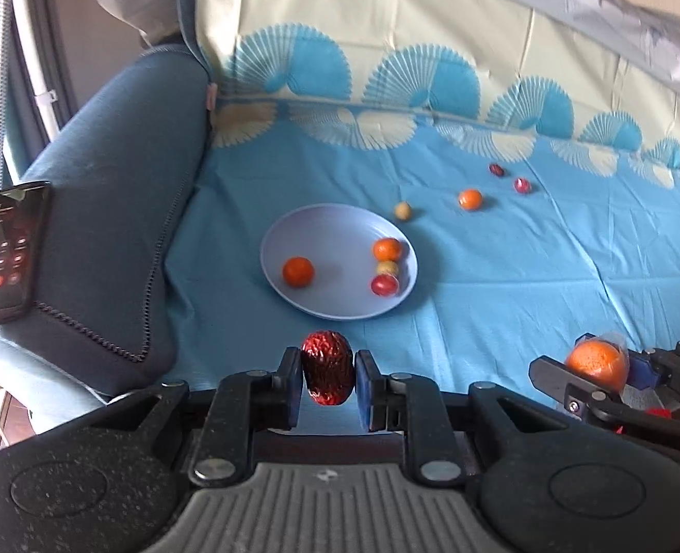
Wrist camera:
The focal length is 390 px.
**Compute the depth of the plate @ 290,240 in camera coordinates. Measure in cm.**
About 50 cm.

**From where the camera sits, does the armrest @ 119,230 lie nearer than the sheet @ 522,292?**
yes

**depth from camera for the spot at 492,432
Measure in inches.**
Looks like 3 in.

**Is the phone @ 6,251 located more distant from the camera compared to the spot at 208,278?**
no

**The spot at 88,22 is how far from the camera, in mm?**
About 672 mm from the camera.

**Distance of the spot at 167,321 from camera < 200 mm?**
no

